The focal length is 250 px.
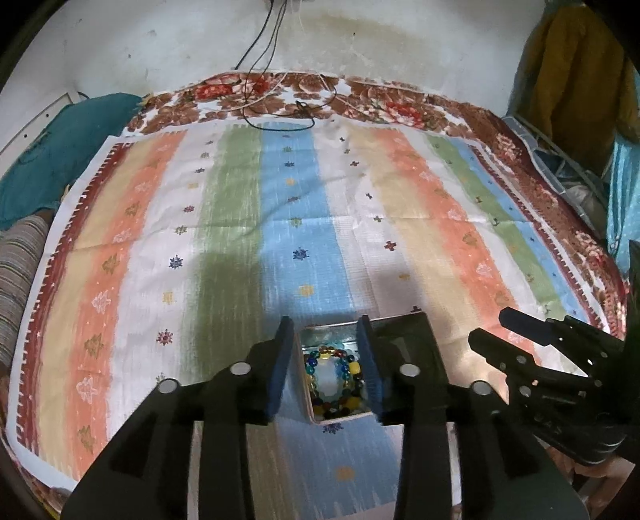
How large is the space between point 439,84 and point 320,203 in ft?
3.072

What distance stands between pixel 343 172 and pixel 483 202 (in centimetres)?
37.2

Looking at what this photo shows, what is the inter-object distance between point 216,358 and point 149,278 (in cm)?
15.9

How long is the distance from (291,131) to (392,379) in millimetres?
627

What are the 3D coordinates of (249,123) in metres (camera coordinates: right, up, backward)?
(-0.206, 0.389, -0.577)

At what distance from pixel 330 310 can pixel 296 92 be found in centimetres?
76.2

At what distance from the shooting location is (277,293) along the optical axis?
310 mm

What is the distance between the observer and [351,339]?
0.885 ft

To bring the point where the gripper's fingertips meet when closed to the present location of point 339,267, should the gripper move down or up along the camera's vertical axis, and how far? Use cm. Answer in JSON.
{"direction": "up", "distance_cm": 2.9}

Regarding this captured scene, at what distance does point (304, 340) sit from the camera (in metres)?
0.242

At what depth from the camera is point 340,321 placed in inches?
11.80

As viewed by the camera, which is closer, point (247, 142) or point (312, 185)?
point (312, 185)

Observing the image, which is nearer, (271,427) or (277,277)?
(271,427)

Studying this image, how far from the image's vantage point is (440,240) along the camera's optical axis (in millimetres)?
405

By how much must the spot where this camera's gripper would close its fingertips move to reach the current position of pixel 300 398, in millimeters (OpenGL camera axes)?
(-25, -110, -106)

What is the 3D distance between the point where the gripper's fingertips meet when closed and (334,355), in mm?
150

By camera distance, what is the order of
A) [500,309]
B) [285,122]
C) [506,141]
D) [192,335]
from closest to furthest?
[192,335] < [500,309] < [285,122] < [506,141]

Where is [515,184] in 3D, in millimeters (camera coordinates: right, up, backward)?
(702, 292, -664)

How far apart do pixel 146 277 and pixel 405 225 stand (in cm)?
42.5

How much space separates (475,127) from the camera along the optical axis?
0.781m

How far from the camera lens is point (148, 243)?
1.043 ft

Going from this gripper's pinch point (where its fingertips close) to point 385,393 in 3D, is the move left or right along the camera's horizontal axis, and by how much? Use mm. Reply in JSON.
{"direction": "right", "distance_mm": 20}

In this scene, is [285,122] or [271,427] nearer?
[271,427]

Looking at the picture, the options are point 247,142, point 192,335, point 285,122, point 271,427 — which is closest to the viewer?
point 271,427

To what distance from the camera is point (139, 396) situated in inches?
7.61

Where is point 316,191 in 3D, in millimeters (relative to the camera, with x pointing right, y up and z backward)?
(-15, 131, -430)

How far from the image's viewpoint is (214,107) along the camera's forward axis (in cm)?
60.2
